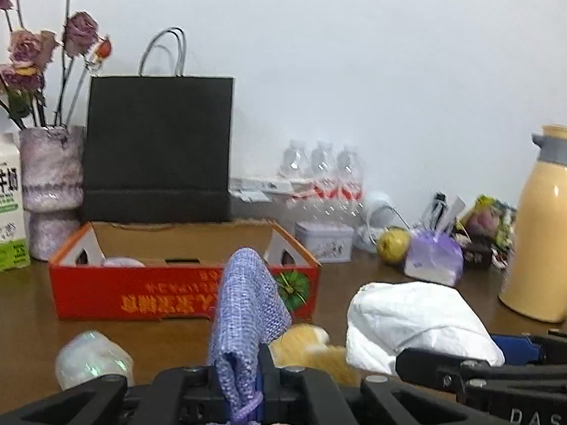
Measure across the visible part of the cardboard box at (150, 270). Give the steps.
Actual size ~ 32.7 cm
Opposite edges: (49, 271), (319, 270)
Size in pixels = sqrt((319 - 49)**2 + (271 - 270)**2) = 270 px
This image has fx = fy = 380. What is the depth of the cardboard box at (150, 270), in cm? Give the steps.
Distance from the camera = focal length * actual size / size in pixels = 380 * 32.7 / 270 = 46.0 cm
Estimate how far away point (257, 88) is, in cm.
72.6
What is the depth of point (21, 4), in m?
0.554
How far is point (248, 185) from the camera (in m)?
0.678
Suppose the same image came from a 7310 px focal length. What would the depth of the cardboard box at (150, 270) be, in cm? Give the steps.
Distance from the camera = focal length * actual size / size in pixels = 7310 * 32.7 / 270 = 885.3 cm
